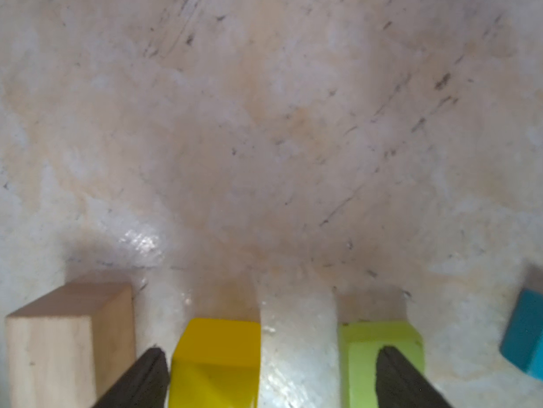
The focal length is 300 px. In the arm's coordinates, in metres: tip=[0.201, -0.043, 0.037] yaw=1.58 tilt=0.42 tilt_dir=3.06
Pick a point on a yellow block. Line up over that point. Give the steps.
Yellow block: at (213, 395)
Where the gripper would land: (266, 318)
Error right in the picture ≈ -0.018 m
Error up in the picture ≈ -0.010 m
Picture right, in the arm's axes = (cos(yaw), sin(yaw)) = (cos(1.58), sin(1.58)) = (-0.009, 1.000)
Picture up, in the arm's axes = (-sin(yaw), cos(yaw)) = (-1.000, -0.009)
Move = error right · picture right + error up · picture up = -0.018 · (-0.009, 1.000) + (-0.010) · (-1.000, -0.009) = (0.010, -0.018) m
Goal = tip + move = (0.201, -0.043) + (0.010, -0.018) = (0.211, -0.061) m
Length of the move = √(0.010² + (-0.018)²) = 0.021 m
Lined up already (within 0.02 m)? 0.021 ≥ 0.02, so no
